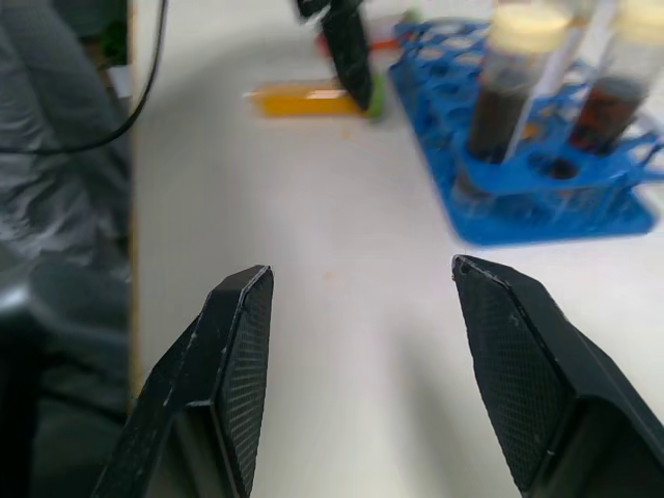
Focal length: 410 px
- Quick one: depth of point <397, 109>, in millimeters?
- Looks like 332 mm.
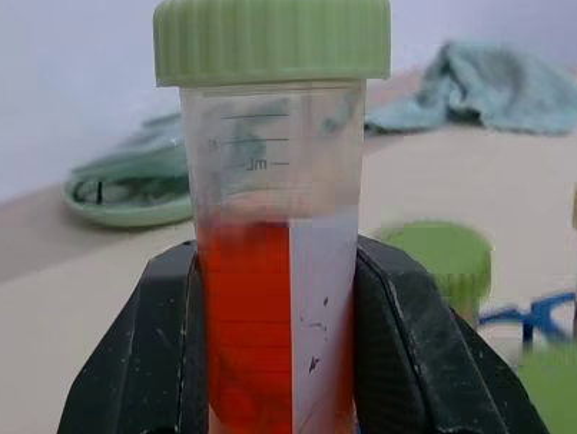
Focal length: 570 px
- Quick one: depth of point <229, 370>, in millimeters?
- Looks like 82 mm.
